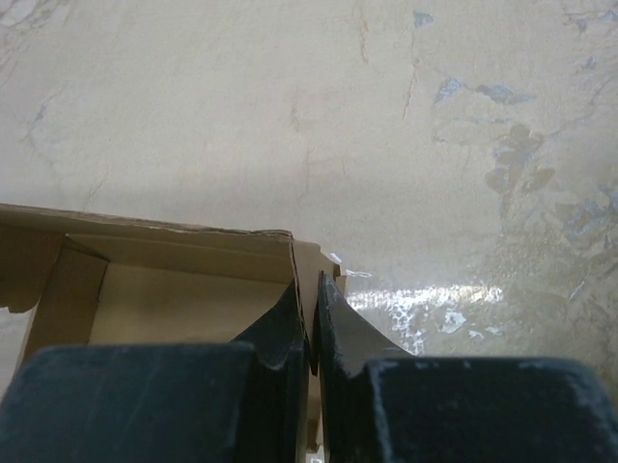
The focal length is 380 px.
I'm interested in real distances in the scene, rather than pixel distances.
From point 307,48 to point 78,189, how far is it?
0.718 feet

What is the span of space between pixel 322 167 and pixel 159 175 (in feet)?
0.42

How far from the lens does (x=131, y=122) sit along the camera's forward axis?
12.30 inches

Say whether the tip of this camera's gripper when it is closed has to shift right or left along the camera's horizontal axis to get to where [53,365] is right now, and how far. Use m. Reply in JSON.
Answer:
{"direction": "left", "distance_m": 0.022}

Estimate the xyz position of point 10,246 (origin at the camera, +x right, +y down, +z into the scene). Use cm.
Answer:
(-17.2, 0.5, 21.1)

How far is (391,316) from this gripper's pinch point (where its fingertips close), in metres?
0.12

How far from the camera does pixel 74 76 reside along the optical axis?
33.1 cm

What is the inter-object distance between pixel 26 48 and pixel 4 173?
124 mm

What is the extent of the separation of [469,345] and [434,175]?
121mm

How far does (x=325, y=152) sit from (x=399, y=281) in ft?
0.36

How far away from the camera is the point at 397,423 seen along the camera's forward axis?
1.18 inches

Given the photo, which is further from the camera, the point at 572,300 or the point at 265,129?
the point at 265,129

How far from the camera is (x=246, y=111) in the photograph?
0.30 metres

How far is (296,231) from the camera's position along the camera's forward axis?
27.5 cm

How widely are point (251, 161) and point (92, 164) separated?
0.436ft

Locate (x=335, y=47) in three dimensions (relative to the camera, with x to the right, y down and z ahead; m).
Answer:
(0.016, -0.157, 0.313)

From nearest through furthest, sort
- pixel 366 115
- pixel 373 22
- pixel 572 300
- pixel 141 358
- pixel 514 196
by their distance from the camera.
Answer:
pixel 141 358 → pixel 572 300 → pixel 514 196 → pixel 366 115 → pixel 373 22

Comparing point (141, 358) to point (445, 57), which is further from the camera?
point (445, 57)

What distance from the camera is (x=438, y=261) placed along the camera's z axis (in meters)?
0.26

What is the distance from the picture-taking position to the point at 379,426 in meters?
0.03

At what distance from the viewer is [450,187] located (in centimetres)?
27.3

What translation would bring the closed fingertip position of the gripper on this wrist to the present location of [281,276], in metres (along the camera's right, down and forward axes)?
(-0.023, 0.009, 0.115)

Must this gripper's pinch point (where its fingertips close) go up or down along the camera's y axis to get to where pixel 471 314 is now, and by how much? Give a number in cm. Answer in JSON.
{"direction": "down", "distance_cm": 3.3}

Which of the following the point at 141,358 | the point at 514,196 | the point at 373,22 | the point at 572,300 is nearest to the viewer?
the point at 141,358

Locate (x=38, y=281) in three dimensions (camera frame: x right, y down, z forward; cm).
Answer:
(-17.6, 2.8, 23.7)

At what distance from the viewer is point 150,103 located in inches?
12.43

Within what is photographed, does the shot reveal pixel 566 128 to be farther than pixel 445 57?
No
